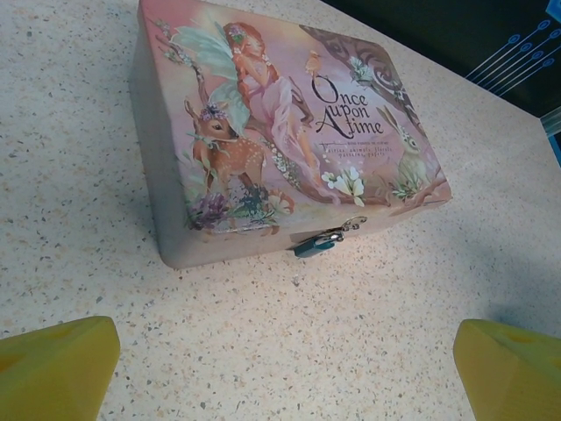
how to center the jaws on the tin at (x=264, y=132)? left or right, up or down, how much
left 15mm, then up 16mm
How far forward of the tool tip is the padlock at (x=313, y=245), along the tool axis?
162mm
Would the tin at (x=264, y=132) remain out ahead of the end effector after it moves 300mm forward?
no
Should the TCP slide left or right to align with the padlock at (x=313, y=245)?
right
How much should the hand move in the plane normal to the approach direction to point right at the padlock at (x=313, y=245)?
right 22mm, then down 75mm
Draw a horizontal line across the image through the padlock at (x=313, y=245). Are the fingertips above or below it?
below
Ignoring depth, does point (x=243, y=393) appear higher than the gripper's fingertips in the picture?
no
